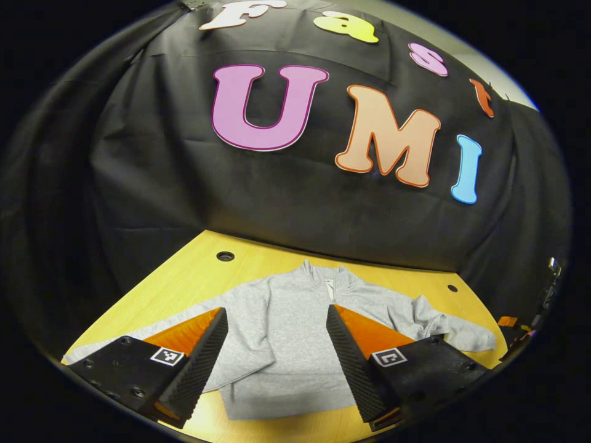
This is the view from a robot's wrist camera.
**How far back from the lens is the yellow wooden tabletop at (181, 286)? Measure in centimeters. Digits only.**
35.7

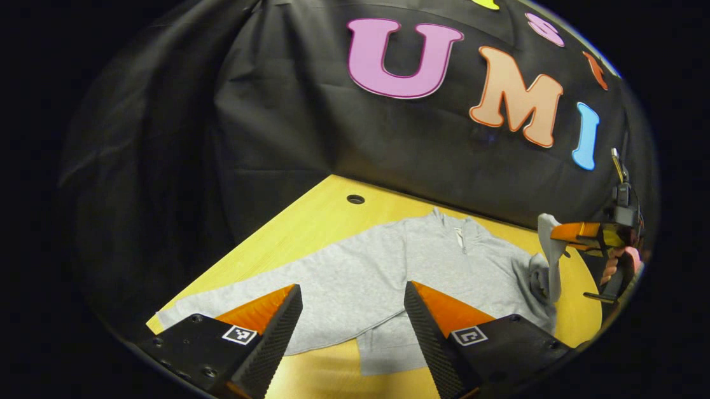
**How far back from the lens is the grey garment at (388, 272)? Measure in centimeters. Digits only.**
33.3

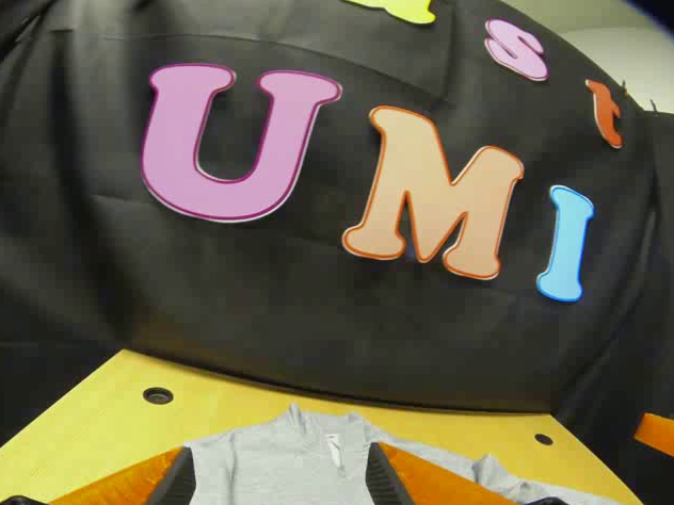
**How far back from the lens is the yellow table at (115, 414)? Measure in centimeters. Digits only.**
35.5

